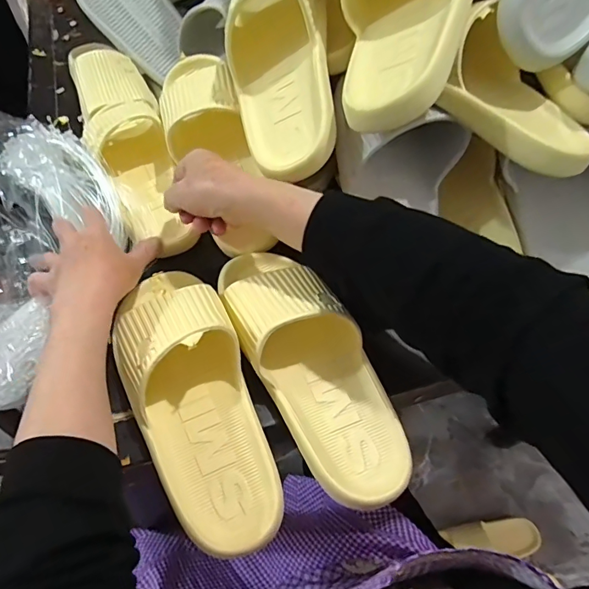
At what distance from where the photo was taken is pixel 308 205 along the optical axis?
0.356 meters

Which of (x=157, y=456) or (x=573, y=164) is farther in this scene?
(x=573, y=164)

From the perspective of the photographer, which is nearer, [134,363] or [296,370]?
[134,363]

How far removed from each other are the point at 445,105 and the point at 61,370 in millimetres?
381

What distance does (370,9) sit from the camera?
0.466 meters

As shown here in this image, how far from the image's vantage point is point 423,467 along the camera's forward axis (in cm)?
130.4

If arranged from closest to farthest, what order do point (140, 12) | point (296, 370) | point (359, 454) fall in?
1. point (359, 454)
2. point (296, 370)
3. point (140, 12)

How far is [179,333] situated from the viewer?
33.7 cm

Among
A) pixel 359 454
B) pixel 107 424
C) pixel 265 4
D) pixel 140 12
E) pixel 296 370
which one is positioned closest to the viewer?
pixel 107 424

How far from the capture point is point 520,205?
1.562ft

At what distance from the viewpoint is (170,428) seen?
34.5cm

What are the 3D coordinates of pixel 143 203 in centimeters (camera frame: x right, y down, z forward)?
(-17.1, -10.2, 47.8)

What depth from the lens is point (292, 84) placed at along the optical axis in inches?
17.46

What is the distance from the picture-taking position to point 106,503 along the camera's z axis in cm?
26.4

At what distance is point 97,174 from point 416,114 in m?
0.335

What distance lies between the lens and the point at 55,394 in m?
0.280

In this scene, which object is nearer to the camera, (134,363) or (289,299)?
(134,363)

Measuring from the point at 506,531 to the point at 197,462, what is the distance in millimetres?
1000

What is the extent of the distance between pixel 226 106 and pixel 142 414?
1.043 feet

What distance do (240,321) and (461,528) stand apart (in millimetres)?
1037

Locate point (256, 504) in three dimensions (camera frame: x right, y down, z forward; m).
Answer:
(-0.031, 0.161, 0.328)

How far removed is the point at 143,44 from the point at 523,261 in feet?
1.943

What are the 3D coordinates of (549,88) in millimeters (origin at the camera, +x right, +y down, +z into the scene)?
(222, -182, 428)
